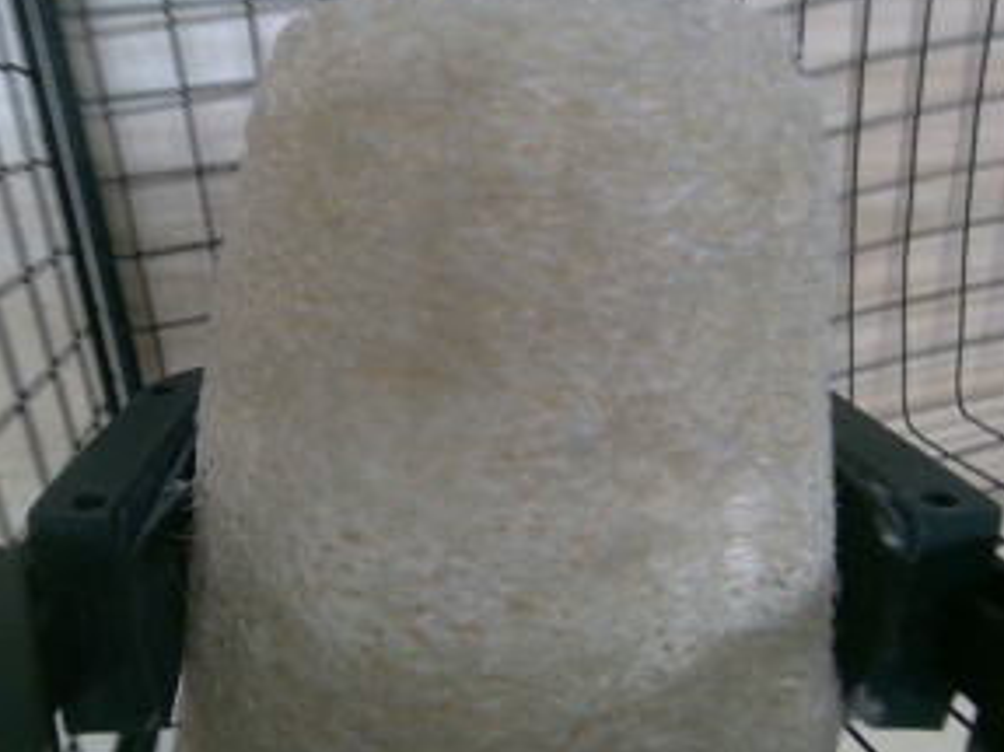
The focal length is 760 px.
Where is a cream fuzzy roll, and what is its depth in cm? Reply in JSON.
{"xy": [512, 578], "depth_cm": 6.0}
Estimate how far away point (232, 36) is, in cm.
12.9
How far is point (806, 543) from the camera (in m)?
0.067
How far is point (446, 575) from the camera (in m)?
0.061
